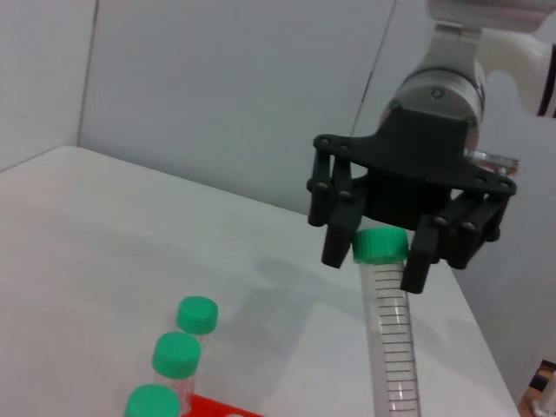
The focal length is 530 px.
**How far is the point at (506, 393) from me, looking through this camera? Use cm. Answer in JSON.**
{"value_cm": 50.5}

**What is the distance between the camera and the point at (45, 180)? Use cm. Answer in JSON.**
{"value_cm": 65.1}

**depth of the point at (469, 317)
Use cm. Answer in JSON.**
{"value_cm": 63.3}

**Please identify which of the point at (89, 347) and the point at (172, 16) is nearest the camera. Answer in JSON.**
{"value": "point at (89, 347)"}

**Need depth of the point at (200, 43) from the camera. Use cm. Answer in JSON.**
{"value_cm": 73.6}

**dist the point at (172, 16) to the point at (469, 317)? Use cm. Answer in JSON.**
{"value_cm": 54.7}

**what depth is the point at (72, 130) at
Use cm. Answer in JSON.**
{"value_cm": 78.1}

